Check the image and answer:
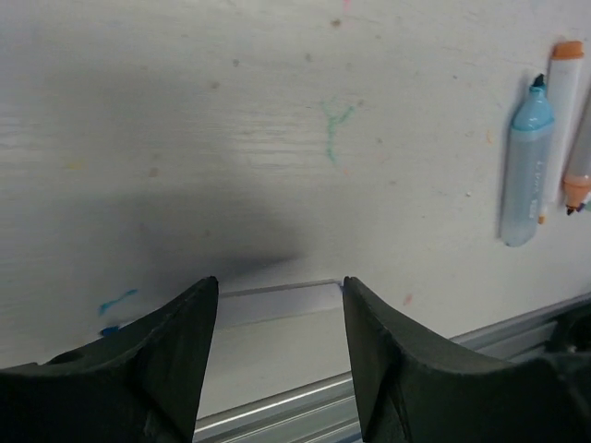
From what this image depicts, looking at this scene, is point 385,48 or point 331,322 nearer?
point 385,48

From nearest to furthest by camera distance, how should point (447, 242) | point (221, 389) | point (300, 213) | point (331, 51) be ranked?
1. point (331, 51)
2. point (300, 213)
3. point (221, 389)
4. point (447, 242)

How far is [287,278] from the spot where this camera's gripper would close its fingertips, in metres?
0.023

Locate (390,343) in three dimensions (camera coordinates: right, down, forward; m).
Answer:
(0.020, 0.027, 0.082)

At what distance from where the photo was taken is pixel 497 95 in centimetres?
18.1

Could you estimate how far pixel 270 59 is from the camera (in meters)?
0.127

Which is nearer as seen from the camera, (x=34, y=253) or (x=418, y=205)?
(x=34, y=253)

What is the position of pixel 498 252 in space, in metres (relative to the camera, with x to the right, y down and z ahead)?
(0.133, 0.019, 0.241)

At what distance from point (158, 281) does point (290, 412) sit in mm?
122

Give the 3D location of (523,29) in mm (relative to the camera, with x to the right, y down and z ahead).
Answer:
(107, -94, 171)

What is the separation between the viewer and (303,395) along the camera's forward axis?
0.209m

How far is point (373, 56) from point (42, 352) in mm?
172

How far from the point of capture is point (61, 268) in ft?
0.410

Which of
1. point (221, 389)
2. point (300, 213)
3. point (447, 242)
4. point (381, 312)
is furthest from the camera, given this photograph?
point (447, 242)

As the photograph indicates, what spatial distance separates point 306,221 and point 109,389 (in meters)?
0.111

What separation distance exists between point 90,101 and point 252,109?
52 mm

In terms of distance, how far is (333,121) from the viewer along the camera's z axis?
0.484ft

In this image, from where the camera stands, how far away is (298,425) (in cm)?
21.8

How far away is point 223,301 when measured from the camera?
6.31 inches

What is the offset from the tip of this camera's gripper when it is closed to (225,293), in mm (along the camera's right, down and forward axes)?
(-25, 6, 11)

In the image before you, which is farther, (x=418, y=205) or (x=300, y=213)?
(x=418, y=205)

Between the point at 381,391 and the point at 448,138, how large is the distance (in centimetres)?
13.6

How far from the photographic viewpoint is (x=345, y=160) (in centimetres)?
15.8

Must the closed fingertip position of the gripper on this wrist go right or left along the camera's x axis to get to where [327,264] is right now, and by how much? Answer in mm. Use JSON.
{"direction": "right", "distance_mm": 21}

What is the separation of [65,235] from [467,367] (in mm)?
126

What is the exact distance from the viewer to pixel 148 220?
131mm

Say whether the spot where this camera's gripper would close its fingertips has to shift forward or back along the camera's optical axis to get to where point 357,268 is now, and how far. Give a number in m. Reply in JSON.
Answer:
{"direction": "forward", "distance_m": 0.041}
